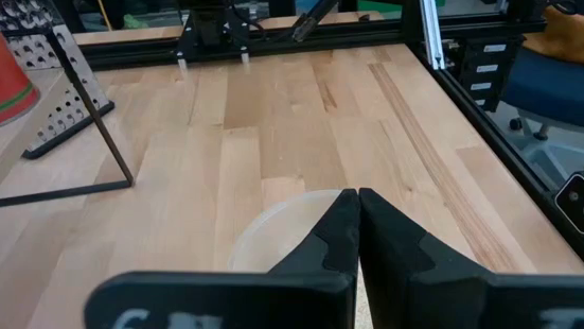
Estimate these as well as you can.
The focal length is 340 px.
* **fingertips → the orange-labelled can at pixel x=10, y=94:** 10.1 in
